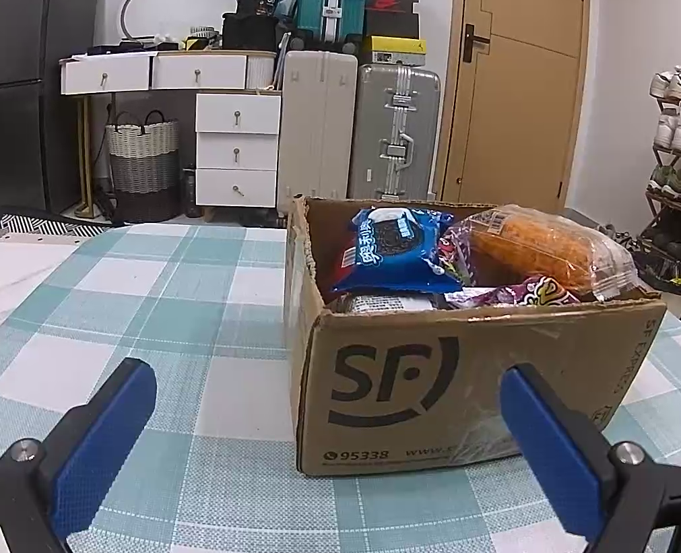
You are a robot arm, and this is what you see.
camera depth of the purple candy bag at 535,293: 20.7 cm.
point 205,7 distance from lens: 188.0 cm.
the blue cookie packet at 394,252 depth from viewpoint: 23.0 cm.
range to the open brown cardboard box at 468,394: 20.1 cm.
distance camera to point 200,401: 26.8 cm.
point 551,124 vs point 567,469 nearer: Point 567,469.
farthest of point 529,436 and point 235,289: Point 235,289.
